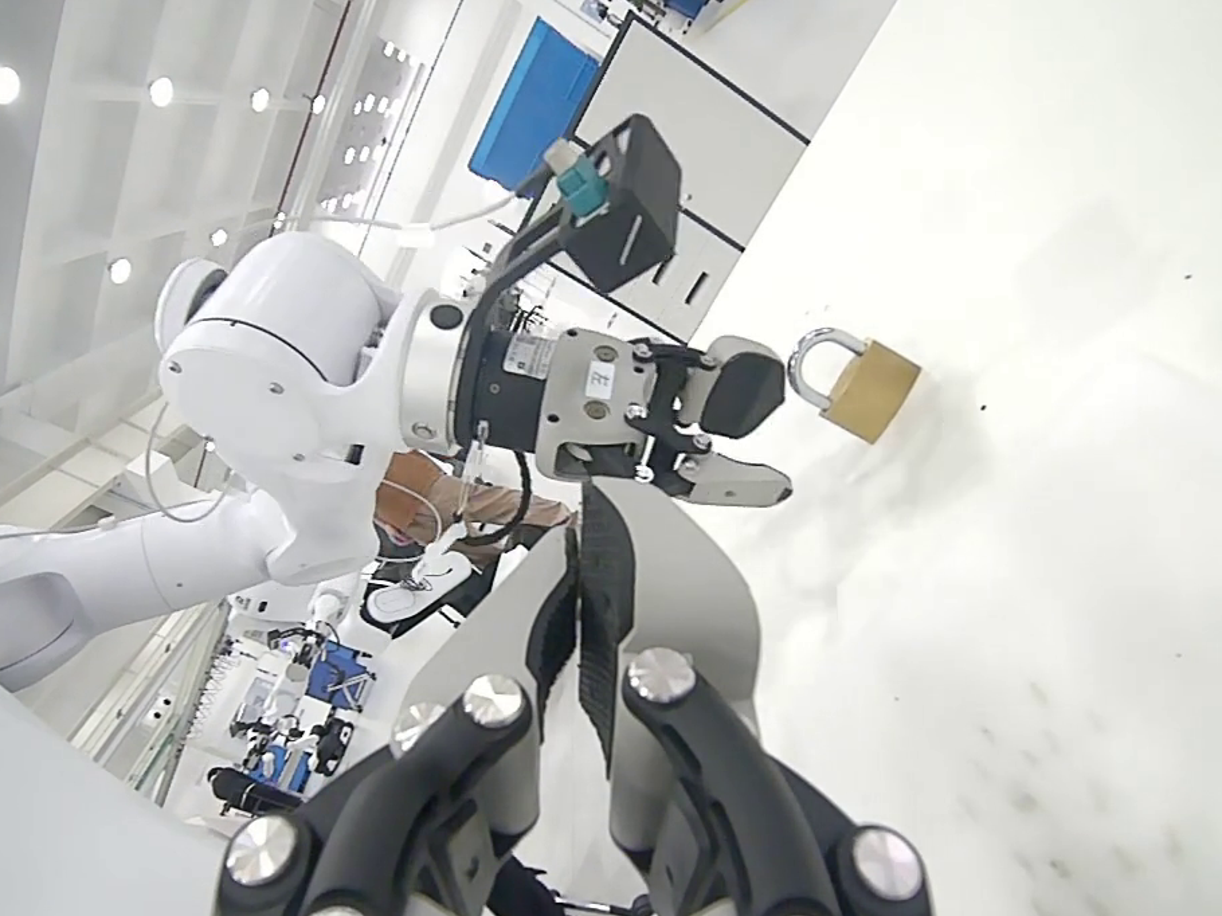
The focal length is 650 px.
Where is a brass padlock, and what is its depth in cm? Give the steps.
Pixel: (873, 386)
Edge pixels: (825, 418), (868, 341)
Size in the image = √((868 - 825)² + (418 - 341)²) = 88 px
Real size ≈ 4.2 cm
Distance = focal length · real size / size in the image = 650 · 4.2 / 88 = 31.0 cm
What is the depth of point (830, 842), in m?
0.073
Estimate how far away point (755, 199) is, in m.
2.097
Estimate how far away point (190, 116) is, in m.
4.437
